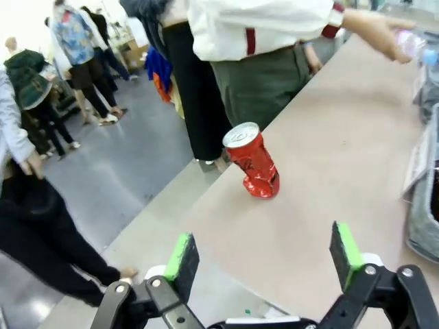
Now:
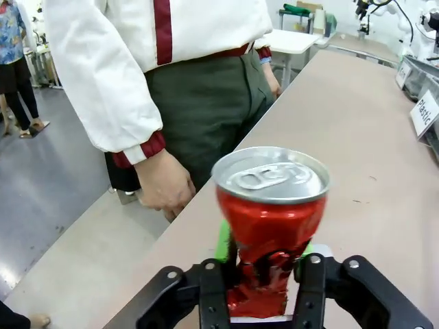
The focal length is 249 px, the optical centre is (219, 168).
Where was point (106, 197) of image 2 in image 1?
[190, 167]
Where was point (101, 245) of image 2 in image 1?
[185, 207]
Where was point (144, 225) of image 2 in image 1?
hidden
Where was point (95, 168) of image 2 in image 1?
[175, 145]
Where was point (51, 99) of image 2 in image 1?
[125, 89]
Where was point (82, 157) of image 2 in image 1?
[163, 137]
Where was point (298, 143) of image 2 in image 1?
[315, 111]
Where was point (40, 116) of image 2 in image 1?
[118, 105]
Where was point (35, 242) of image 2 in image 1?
[125, 209]
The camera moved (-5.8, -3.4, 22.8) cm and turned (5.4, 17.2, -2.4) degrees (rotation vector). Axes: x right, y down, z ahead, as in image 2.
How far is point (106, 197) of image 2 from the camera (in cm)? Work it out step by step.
Same point in image 1: (190, 167)
Lens distortion: too large to triangulate
Depth by eye ≈ 141.9 cm
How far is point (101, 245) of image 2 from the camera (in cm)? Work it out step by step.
Same point in image 1: (185, 207)
Lens distortion: too large to triangulate
Depth by eye ≈ 115.5 cm
